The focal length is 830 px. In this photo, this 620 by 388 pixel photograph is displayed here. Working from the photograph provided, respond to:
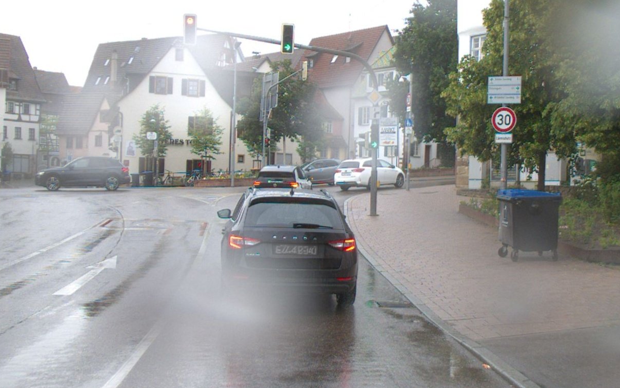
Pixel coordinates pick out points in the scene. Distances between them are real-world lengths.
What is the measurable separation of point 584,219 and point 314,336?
1075 centimetres

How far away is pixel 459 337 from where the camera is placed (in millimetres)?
8755

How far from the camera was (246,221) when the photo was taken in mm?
9824

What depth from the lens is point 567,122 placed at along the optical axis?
17.1 meters

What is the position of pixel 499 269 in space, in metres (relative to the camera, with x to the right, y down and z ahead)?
(3.42, 1.29, 14.75)

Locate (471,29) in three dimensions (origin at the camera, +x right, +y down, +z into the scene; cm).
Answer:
(738, -716, 3748)

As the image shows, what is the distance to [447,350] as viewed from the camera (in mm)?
8067

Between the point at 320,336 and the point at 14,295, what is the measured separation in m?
4.37

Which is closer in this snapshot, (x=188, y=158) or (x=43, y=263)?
(x=43, y=263)

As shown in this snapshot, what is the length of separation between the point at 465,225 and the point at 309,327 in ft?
48.5

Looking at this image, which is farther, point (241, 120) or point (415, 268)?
point (241, 120)

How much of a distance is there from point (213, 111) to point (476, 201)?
137ft

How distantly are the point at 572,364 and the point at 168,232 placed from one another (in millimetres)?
15366

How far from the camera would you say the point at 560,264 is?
49.0 ft

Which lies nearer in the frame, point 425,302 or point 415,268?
point 425,302

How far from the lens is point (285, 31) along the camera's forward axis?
27918mm

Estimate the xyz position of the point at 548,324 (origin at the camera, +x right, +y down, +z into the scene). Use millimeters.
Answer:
(2696, 1399, 9212)

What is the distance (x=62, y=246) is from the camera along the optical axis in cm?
1760

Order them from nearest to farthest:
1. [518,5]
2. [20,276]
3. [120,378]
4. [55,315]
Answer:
1. [120,378]
2. [55,315]
3. [20,276]
4. [518,5]

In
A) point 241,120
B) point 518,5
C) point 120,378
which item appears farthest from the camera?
point 241,120

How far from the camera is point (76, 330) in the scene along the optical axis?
8.98 metres

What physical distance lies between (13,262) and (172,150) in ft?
171

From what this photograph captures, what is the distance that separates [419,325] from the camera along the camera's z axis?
9.63 meters
